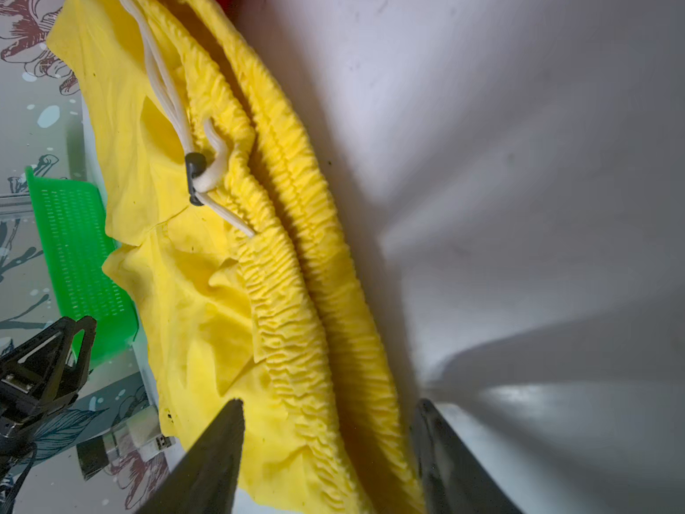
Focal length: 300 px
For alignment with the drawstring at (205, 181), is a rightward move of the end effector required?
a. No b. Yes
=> a.
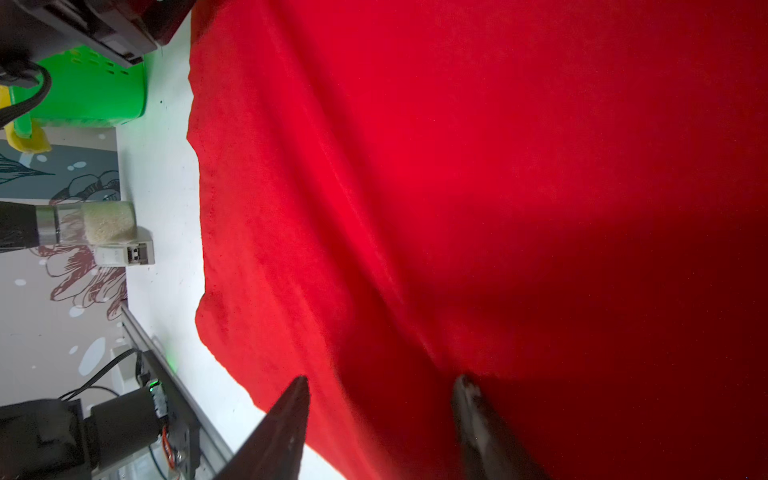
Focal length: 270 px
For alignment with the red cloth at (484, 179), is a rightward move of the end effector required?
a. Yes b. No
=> a.
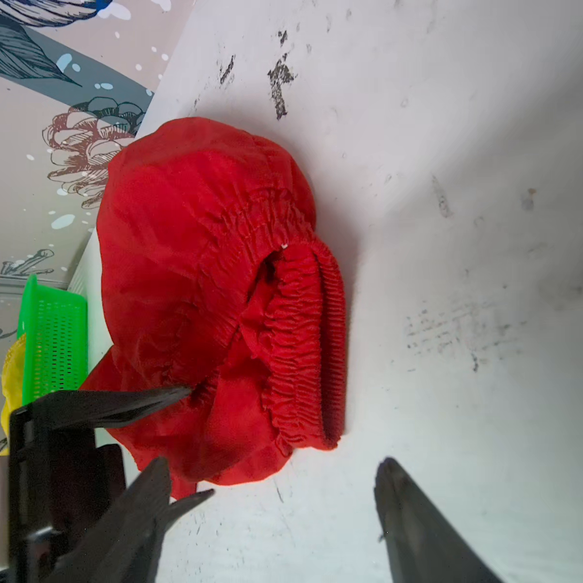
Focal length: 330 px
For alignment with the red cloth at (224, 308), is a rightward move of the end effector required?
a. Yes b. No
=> b.
